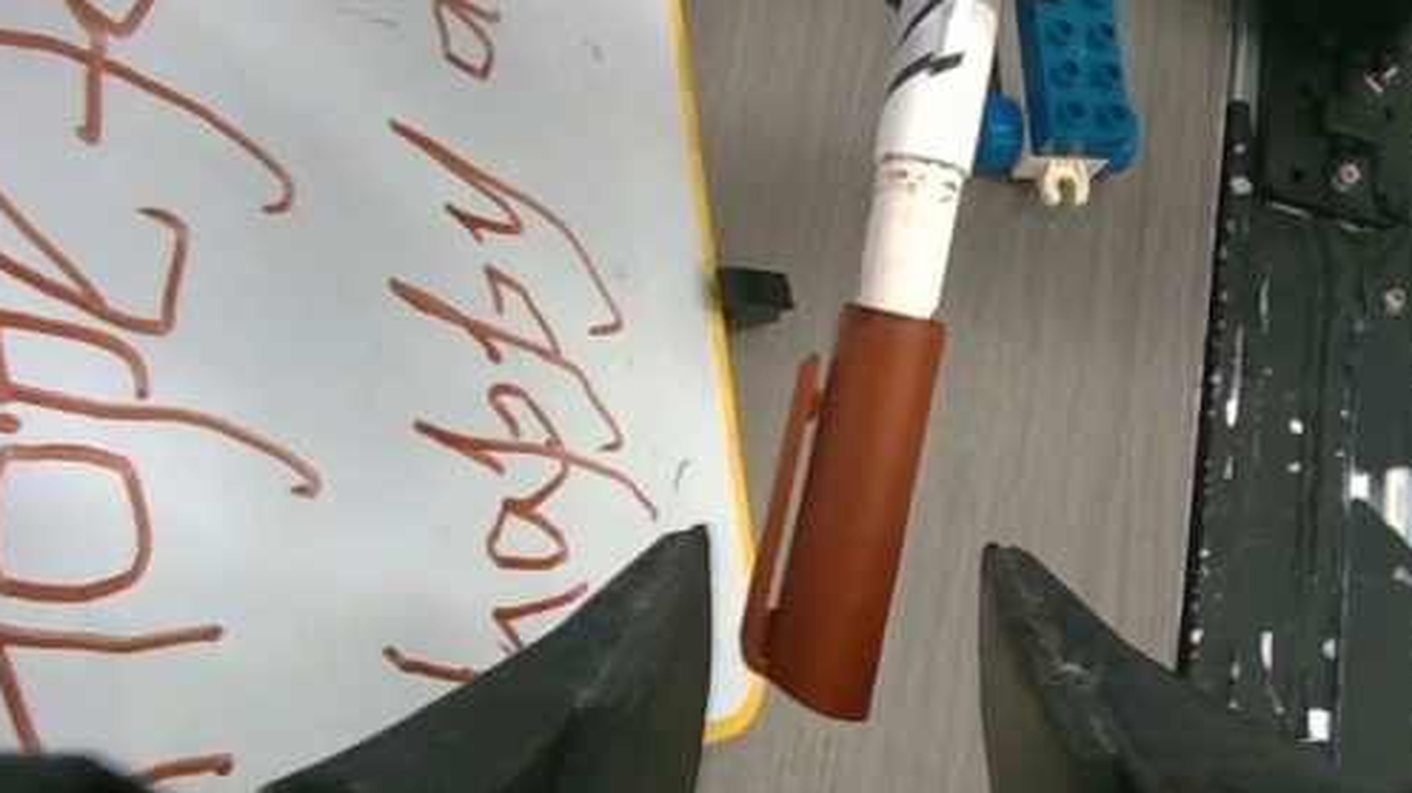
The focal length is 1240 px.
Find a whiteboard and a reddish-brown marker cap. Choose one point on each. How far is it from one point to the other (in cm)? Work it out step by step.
Whiteboard: at (192, 397), depth: about 23.8 cm
Reddish-brown marker cap: at (814, 640), depth: about 12.1 cm
Difference in the image plane: about 12.8 cm
Depth difference = 23.8 - 12.1 = 11.7 cm
Straight-line distance = sqrt(difference in the image plane^2 + depth difference^2) = sqrt(12.8^2 + 11.7^2) = 17.3 cm
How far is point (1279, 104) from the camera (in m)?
0.508
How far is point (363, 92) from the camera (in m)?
0.291
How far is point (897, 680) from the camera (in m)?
0.424
